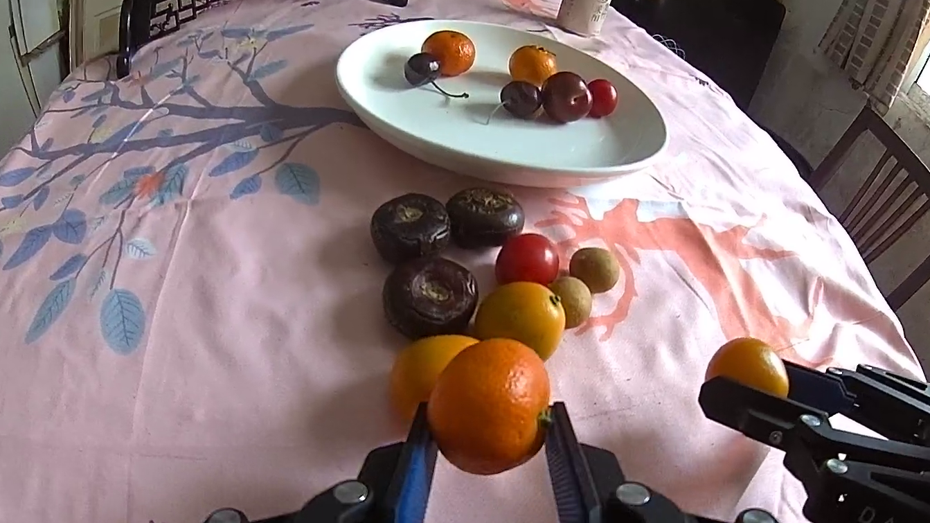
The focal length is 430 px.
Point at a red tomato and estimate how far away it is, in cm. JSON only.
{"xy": [530, 257], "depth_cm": 19.6}
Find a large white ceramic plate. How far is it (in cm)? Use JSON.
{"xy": [403, 107], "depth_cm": 28.1}
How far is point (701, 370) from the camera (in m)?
0.205
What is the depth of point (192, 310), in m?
0.166
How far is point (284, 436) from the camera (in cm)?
14.6
